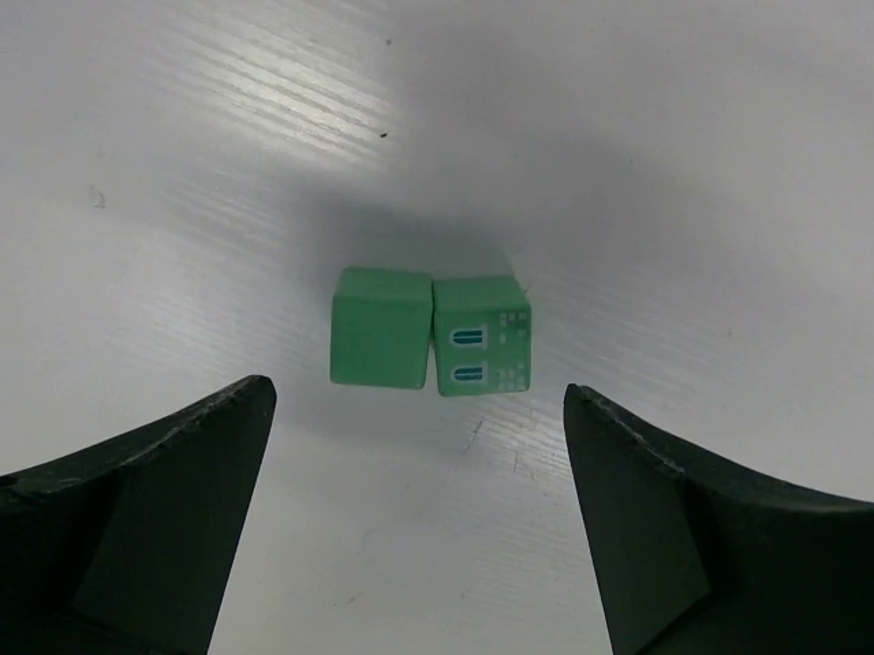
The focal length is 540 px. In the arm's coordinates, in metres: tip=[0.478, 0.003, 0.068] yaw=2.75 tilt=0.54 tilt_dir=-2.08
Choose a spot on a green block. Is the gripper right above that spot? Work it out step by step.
Green block: at (384, 307)
Going straight down, the gripper lands at: (413, 368)
Offset right in the picture ≈ -0.008 m
Offset up in the picture ≈ 0.019 m
Picture right, in the arm's axes = (cos(yaw), sin(yaw)) = (cos(2.75), sin(2.75)) = (-0.924, 0.382)
Picture up, in the arm's axes = (-sin(yaw), cos(yaw)) = (-0.382, -0.924)
Move = offset right · picture right + offset up · picture up = -0.008 · (-0.924, 0.382) + 0.019 · (-0.382, -0.924) = (0.000, -0.021) m
New position = tip + move = (0.478, 0.003) + (0.000, -0.021) = (0.478, -0.018) m
Length of the move = √(0.000² + (-0.021)²) = 0.021 m
Lined up (within 0.02 m)? 0.021 ≥ 0.02, so no
